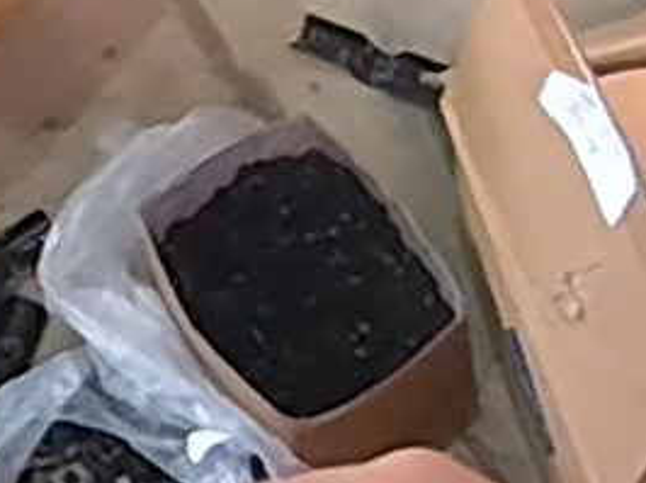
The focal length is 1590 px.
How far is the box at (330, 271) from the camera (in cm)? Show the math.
Edges: (221, 147), (444, 448)
Physical span ≈ 23.9 cm
Span in pixels = √((444 − 221)² + (448 − 147)²) = 375 px
Distance from the camera = focal length × physical span ÷ span in pixels = 1590 × 23.9 ÷ 375 = 101.3 cm
